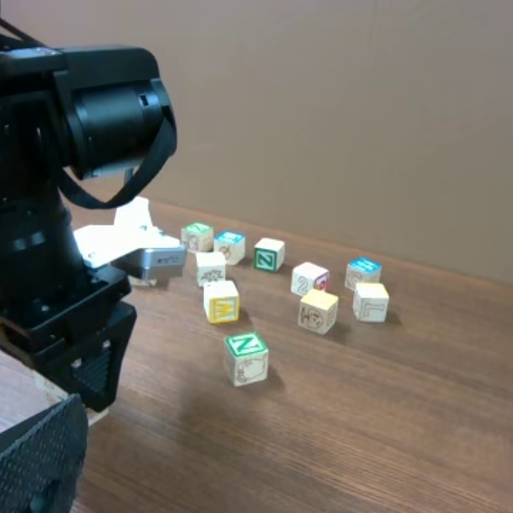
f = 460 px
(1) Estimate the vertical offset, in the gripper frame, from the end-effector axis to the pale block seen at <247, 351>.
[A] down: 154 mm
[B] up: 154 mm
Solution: A
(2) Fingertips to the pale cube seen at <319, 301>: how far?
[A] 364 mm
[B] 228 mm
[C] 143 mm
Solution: A
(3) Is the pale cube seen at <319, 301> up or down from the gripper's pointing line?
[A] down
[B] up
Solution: A
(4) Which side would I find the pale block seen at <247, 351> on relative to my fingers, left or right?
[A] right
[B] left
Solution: B
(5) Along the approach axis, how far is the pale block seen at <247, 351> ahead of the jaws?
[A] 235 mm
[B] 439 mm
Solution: A
